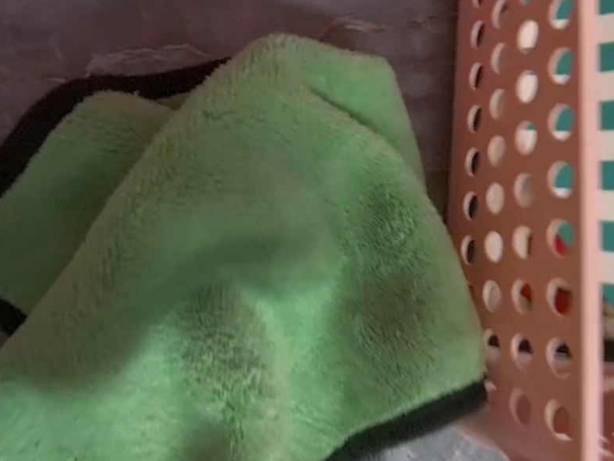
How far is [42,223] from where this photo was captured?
0.493 feet

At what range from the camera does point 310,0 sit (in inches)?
7.82

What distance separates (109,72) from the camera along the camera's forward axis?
0.177 metres

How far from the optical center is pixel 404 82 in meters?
0.207

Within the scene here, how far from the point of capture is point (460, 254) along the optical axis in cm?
18.8

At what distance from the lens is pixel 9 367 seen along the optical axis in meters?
0.139

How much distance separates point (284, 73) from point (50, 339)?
89mm

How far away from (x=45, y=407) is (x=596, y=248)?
144 millimetres

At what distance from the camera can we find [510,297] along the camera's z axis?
15.6cm

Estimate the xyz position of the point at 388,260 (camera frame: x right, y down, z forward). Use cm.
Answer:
(2.6, 0.9, 16.3)

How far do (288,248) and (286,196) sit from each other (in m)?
0.015

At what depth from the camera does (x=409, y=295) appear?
158 mm

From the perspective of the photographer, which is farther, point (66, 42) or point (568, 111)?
point (66, 42)

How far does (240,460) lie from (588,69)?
13.2 cm

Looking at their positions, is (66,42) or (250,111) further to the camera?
(66,42)

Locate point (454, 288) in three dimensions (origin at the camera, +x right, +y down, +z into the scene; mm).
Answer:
(44, 16, 155)

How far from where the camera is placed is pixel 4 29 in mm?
170

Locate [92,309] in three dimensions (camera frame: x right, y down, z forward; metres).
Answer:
(-0.053, 0.019, 0.138)

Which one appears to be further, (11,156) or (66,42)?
(66,42)

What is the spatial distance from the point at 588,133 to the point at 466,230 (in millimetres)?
64
